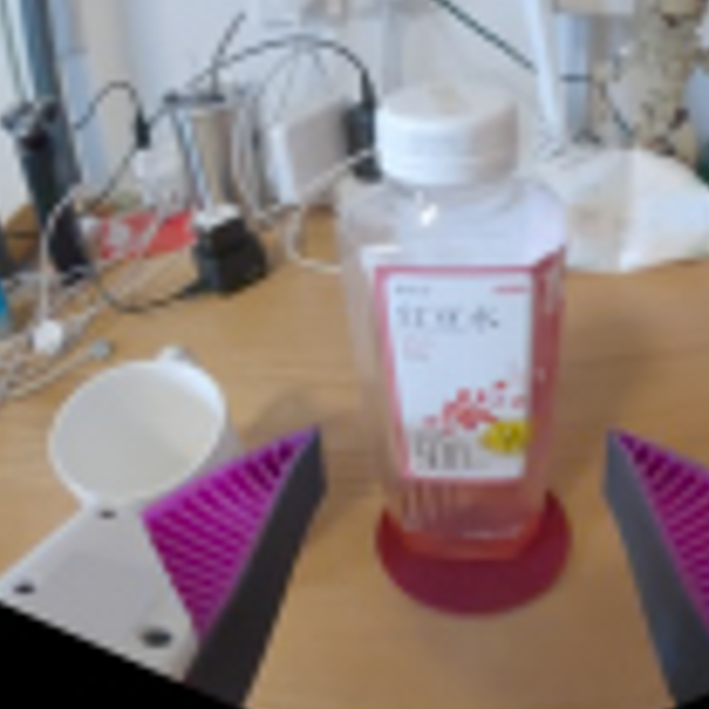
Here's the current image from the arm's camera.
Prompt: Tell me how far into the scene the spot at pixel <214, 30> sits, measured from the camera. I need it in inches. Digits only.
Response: 20.0

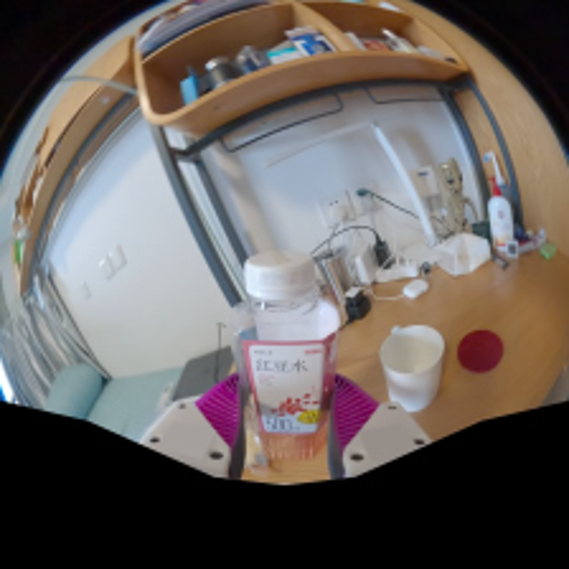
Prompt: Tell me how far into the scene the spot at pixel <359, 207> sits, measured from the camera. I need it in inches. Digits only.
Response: 21.7

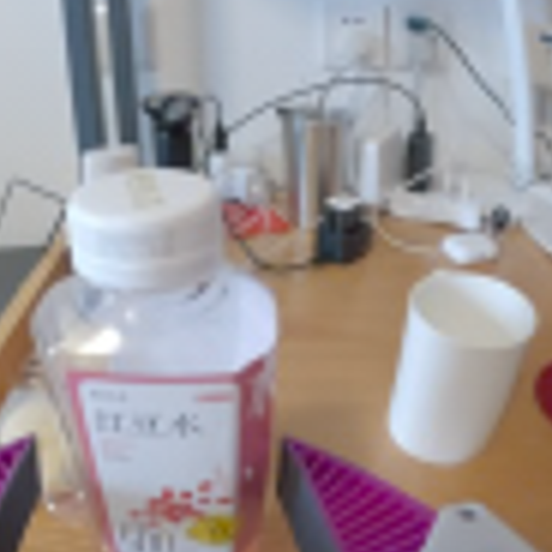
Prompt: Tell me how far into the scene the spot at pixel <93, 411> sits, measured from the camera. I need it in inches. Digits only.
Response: 4.9

